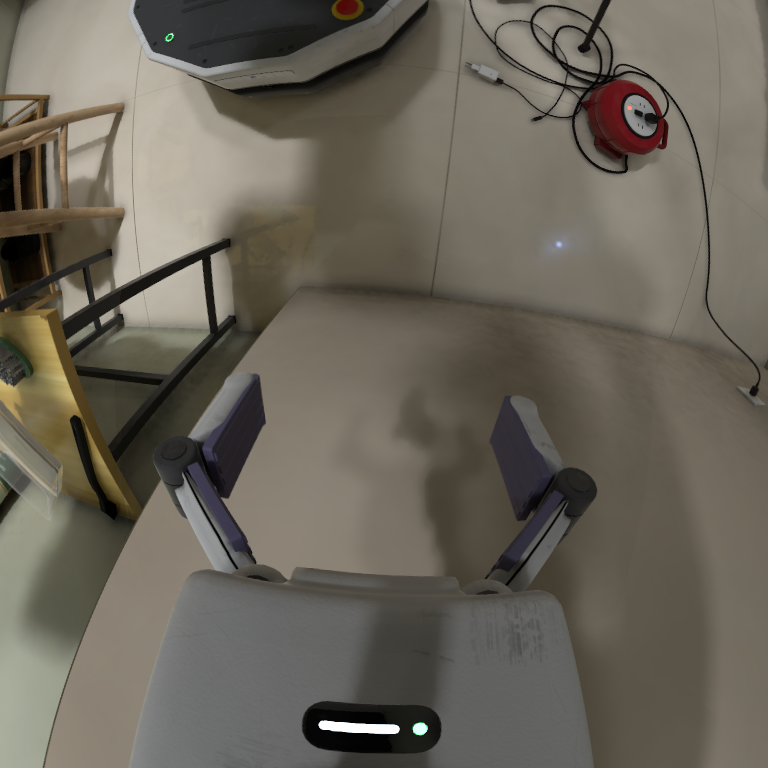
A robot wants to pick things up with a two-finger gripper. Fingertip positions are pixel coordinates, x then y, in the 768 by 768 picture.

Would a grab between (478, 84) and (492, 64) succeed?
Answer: Yes

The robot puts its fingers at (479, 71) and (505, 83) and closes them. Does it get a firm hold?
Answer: No

